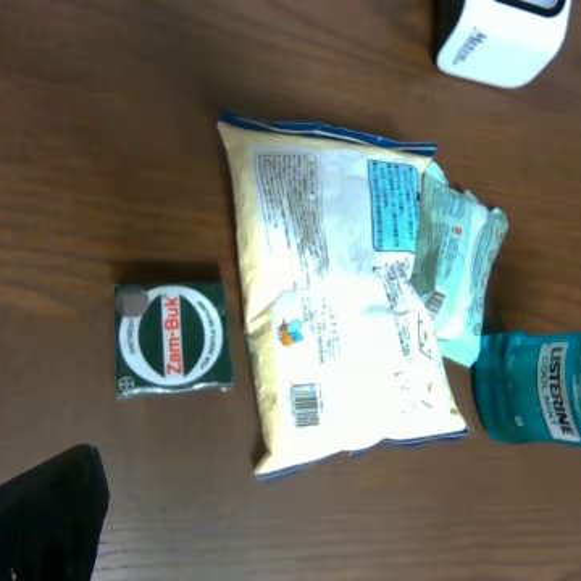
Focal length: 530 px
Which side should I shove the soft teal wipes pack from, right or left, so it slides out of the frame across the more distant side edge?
right

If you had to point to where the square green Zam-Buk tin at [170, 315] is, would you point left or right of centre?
left

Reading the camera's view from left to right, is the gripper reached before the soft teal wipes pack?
yes

